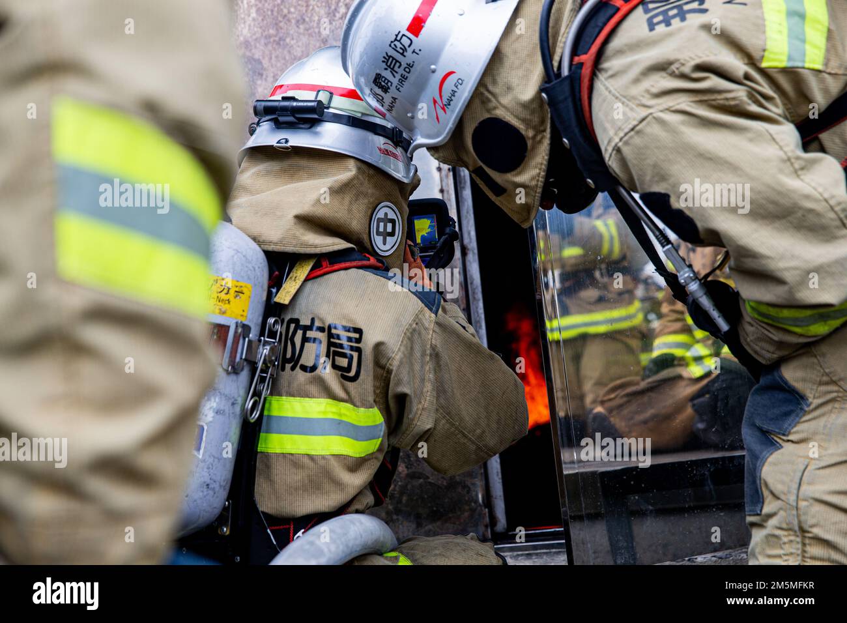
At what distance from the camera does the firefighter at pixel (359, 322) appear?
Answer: 1.84 m
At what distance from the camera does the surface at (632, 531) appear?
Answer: 2.04 m
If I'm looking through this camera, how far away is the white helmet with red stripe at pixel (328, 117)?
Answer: 1.96 m
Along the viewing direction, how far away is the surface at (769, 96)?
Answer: 1.51 m
